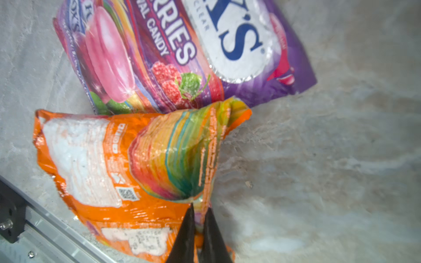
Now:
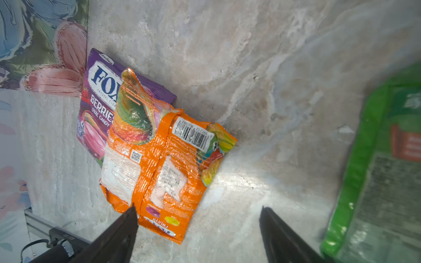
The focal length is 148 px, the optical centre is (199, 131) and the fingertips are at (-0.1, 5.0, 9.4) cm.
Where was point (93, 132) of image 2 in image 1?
[115, 45]
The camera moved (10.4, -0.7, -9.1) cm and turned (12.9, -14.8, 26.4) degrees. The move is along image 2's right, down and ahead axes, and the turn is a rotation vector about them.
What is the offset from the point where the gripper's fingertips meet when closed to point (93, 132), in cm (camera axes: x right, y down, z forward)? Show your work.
Match in image 1: (115, 45)
Lens distortion: small
With the camera's turn undone = (115, 45) rotated by (-12.9, 14.8, -26.4) degrees = (146, 120)
Shift in x = 146 - 93 = 53 px
Pixels from centre = 146 - 199 = -53 px
Depth = (focal length * move right - pixels from centre * move ahead) / shift = (148 * 10.4 - (-53) * (-9.1)) / 53 = (1539.2 - 482.3) / 53 = 1056.9 / 53 = 19.9 cm
Right of the camera = (x - centre x) * depth / focal length = (93 - 199) * 19.9 / 148 = -14.3 cm
Down from the camera = (y - centre y) * depth / focal length = (132 - 131) * 19.9 / 148 = 0.1 cm
From the fingertips = (right, down, depth) - fingertips = (-14.3, 0.1, 19.9) - (-0.1, 5.0, 9.4) = (-14.2, -4.9, 10.5) cm
Between the fingers? no
